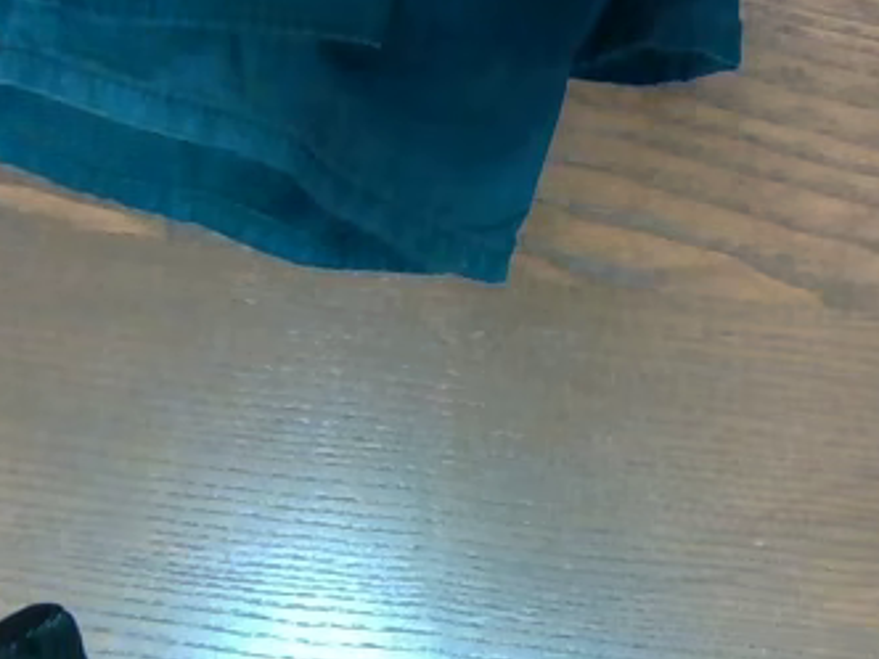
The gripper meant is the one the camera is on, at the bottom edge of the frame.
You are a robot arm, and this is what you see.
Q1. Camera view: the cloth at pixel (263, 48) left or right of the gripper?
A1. For the cloth at pixel (263, 48), it's left.

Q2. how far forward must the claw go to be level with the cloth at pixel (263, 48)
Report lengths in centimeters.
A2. The cloth at pixel (263, 48): 18.6 centimeters.

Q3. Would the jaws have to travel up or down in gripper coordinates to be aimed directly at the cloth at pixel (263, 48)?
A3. Go up.

